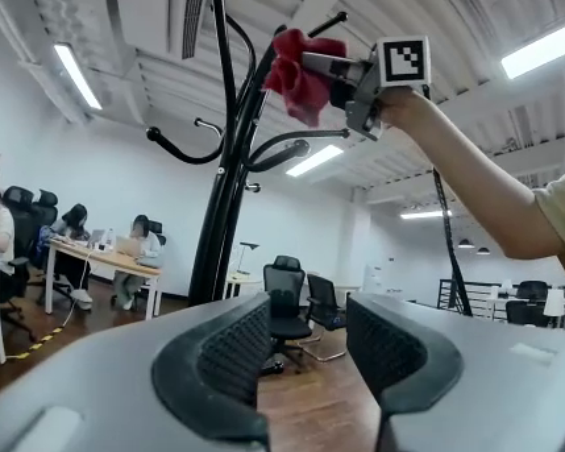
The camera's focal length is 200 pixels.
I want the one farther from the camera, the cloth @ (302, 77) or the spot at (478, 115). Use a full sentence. Between the cloth @ (302, 77) and the spot at (478, 115), the more distant from the lens is the spot at (478, 115).
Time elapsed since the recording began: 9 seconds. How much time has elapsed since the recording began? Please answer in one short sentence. The elapsed time is 9 seconds.
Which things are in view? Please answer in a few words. Coat stand, red cloth, grippers, chairs, desks, people, ceiling lights.
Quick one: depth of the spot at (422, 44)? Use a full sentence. The estimated depth of the spot at (422, 44) from the camera is 0.147 m.
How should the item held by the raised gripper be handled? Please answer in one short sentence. Grip the soft fabric firmly and keep it from snagging on the hooks.
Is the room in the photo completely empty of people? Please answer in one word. No
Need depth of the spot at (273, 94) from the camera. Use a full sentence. In this image, the depth of the spot at (273, 94) is roughly 2.083 m.
